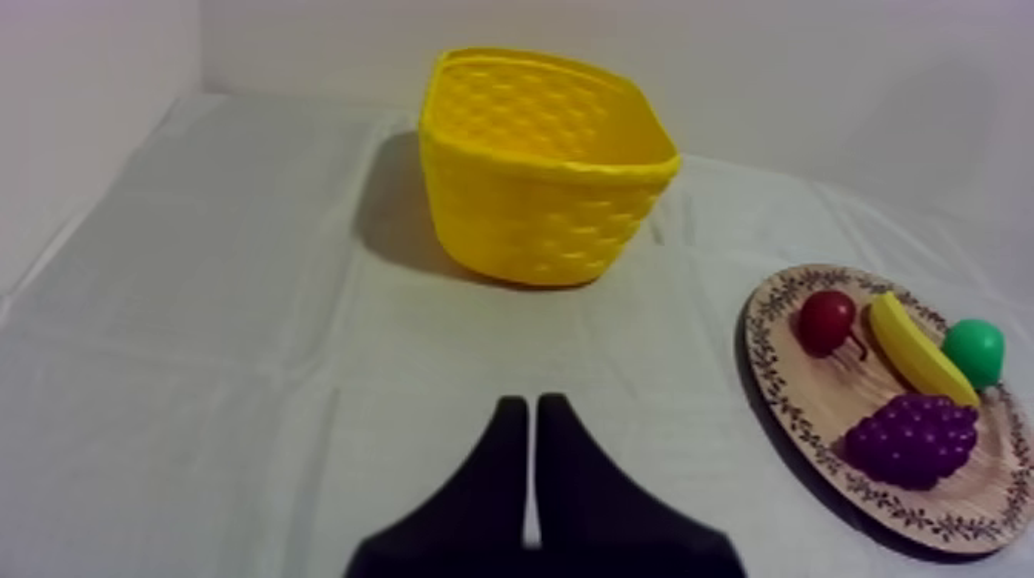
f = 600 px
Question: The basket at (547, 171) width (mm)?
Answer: 172 mm

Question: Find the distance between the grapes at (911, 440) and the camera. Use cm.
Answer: 33.0 cm

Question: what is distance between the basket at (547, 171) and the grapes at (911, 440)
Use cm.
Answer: 30.8 cm

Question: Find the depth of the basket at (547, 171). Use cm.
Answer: 37.2 cm

